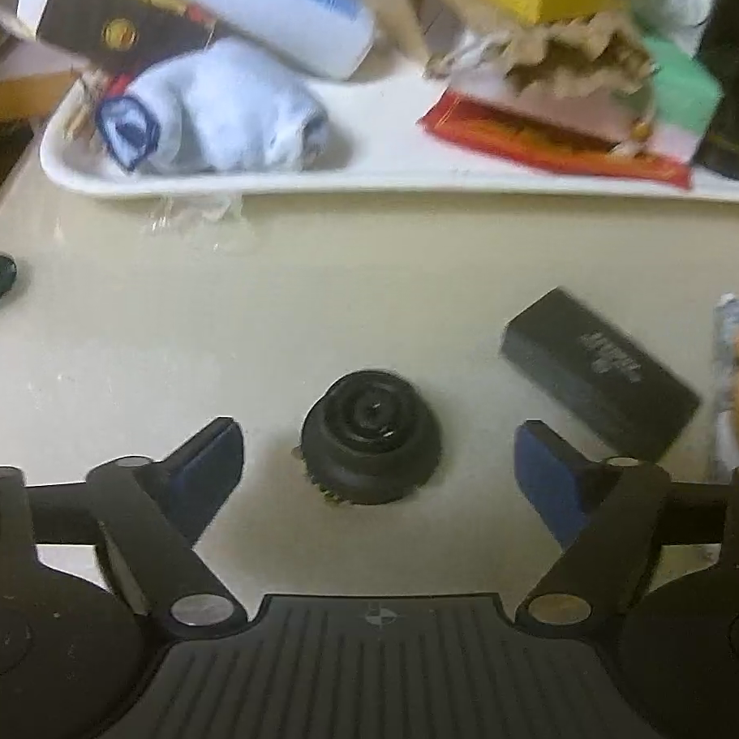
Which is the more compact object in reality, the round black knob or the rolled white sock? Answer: The round black knob
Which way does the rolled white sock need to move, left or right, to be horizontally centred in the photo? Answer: Right
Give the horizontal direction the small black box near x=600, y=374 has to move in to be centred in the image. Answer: Left
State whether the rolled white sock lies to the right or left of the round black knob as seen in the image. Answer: Left
